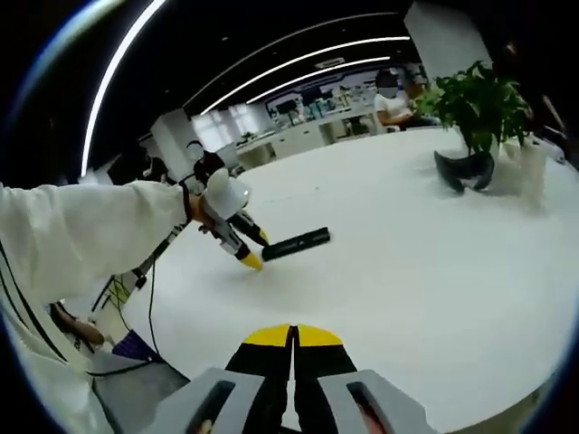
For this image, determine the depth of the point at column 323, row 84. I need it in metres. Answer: I'd say 3.345m.
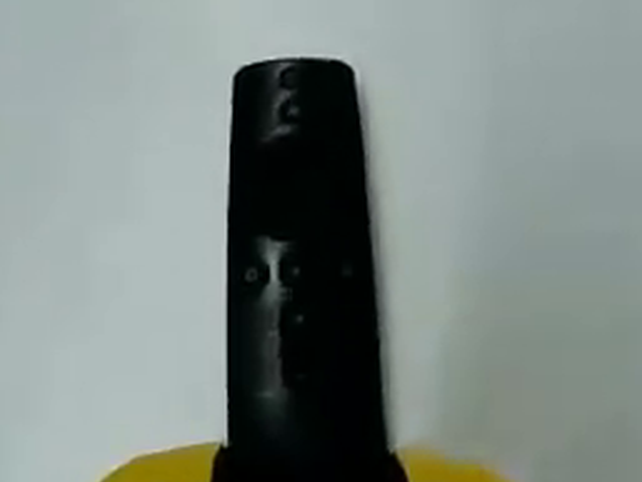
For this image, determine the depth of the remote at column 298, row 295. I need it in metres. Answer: I'd say 0.130m.
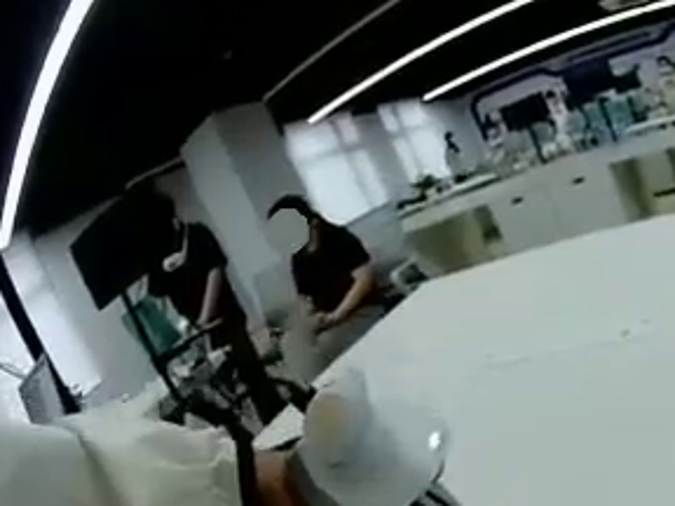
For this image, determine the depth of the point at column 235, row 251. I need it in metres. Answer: I'd say 4.185m.
